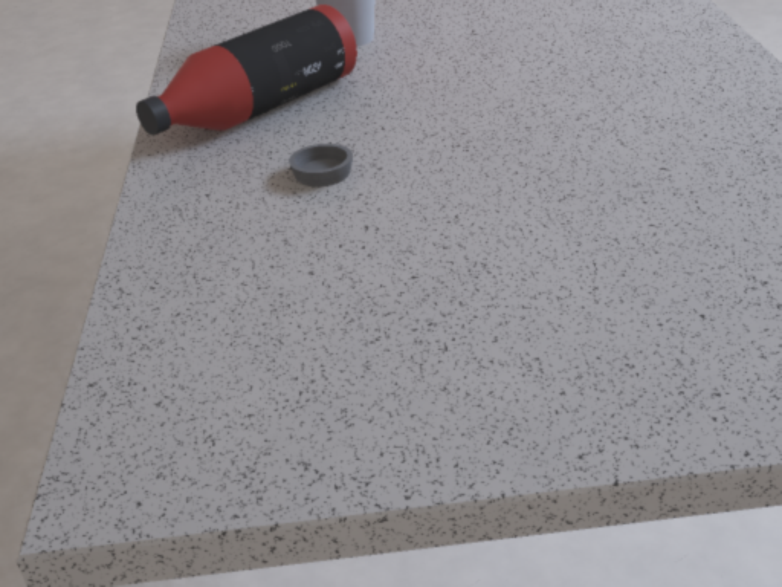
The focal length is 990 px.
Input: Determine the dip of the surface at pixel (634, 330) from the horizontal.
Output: 0°
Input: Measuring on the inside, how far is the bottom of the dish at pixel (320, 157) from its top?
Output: 11 millimeters
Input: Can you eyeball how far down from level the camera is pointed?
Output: 34°
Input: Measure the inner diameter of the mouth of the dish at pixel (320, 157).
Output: 42 millimeters
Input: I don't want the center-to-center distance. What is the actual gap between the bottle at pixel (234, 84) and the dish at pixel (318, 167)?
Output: 81 millimeters
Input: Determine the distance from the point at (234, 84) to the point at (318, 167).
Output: 110 millimeters
